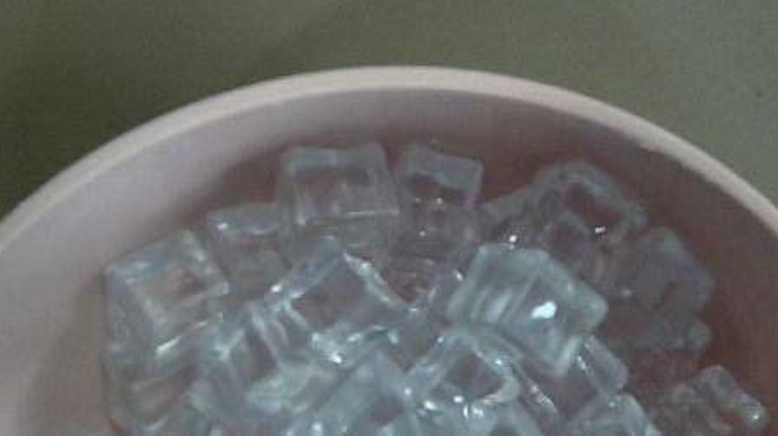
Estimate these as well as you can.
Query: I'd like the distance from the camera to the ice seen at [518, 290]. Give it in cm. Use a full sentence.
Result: The estimated depth of the ice seen at [518, 290] from the camera is 16.5 cm.
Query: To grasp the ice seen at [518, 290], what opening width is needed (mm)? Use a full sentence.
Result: The breadth of the ice seen at [518, 290] is about 18 mm.
